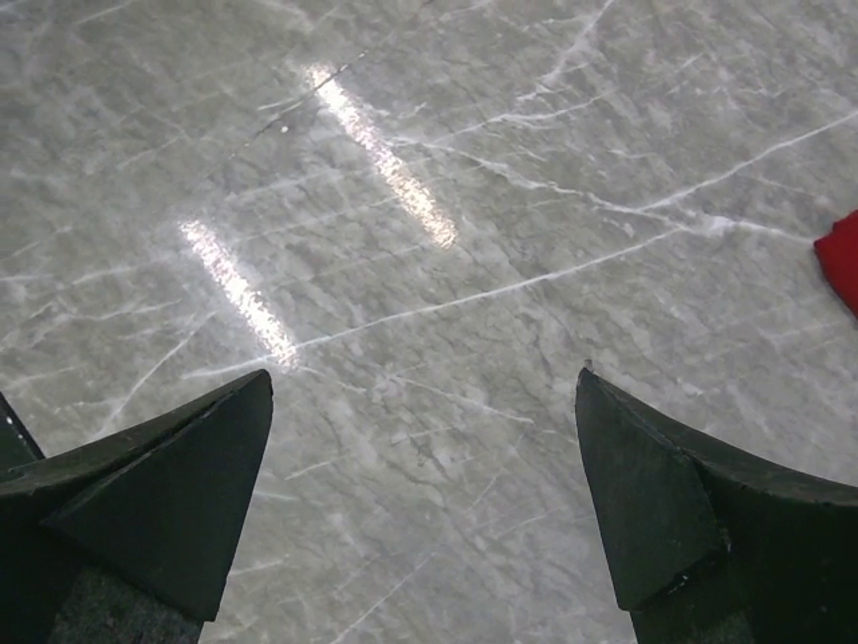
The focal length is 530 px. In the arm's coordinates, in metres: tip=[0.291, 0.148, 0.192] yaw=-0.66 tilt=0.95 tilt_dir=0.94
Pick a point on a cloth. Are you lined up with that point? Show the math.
Cloth: at (835, 248)
Spot straight below the gripper: (446, 369)
Offset right in the picture ≈ 0.232 m
Offset up in the picture ≈ 0.071 m
Picture right, in the arm's axes = (cos(yaw), sin(yaw)) = (cos(-0.66), sin(-0.66)) = (0.790, -0.613)
Picture up, in the arm's axes = (-sin(yaw), cos(yaw)) = (0.613, 0.790)
Move = offset right × picture right + offset up × picture up = 0.232 × (0.790, -0.613) + 0.071 × (0.613, 0.790) = (0.227, -0.086) m
Goal = tip + move = (0.291, 0.148) + (0.227, -0.086) = (0.518, 0.062) m
Distance to move = √(0.227² + (-0.086)²) = 0.243 m
Lined up (within 0.02 m)? 0.243 ≥ 0.02, so no
